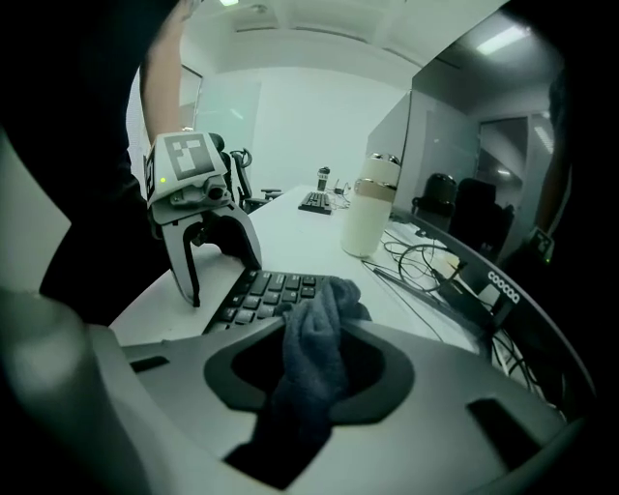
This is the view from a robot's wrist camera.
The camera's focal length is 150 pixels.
- does the keyboard at [263, 289] sit closer to the lens than the dark grey cloth at [314, 353] does
- No.
- Which of the surface at [332, 338] and the surface at [322, 157] is at the greater distance from the camera? Tell me briefly.
- the surface at [322, 157]
- Can you tell how far the surface at [296, 151] is from the camera, in m? Tell me briefly.
- Around 1.915m.
- hey which is further back, the surface at [404, 161] or the surface at [268, 331]
Tell me briefly.
- I think the surface at [404, 161].
- Which is farther out, the surface at [328, 247] or the surface at [313, 366]? Tell me briefly.
- The surface at [328, 247] is further away.
